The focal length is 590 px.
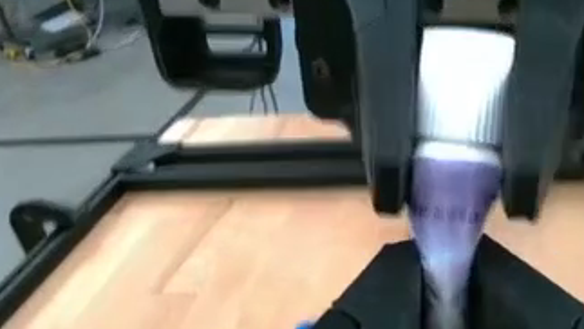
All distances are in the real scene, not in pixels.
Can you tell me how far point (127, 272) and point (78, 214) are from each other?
0.105 meters

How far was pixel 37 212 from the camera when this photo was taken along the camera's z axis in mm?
629

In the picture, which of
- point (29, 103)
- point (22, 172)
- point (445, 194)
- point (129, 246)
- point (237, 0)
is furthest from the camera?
point (29, 103)

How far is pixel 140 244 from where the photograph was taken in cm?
59.4

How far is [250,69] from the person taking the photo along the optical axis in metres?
0.182

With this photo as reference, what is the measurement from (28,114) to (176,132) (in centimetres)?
322.5

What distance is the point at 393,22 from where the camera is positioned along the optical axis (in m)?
0.108

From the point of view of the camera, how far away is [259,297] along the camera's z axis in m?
0.491

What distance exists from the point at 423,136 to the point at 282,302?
0.404 m

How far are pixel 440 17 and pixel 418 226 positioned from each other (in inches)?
2.93

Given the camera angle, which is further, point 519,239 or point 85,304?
point 85,304

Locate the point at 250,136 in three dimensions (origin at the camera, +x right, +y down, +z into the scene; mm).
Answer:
(-47, -34, 727)

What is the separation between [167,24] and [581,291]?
0.375 m

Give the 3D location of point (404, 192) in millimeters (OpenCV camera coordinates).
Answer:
(18, 4, 91)

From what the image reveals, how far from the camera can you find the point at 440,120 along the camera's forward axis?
0.303 feet

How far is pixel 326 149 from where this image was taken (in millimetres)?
651

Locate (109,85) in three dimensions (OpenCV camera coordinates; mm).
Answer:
(-1118, -494, 3862)

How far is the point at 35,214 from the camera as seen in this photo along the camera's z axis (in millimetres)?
631

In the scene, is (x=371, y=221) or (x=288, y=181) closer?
(x=371, y=221)

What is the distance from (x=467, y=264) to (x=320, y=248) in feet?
1.462

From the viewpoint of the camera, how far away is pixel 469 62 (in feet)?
0.307

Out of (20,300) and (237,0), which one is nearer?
(237,0)

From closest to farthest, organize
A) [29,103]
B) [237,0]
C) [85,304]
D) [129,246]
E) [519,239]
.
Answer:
[237,0] < [519,239] < [85,304] < [129,246] < [29,103]
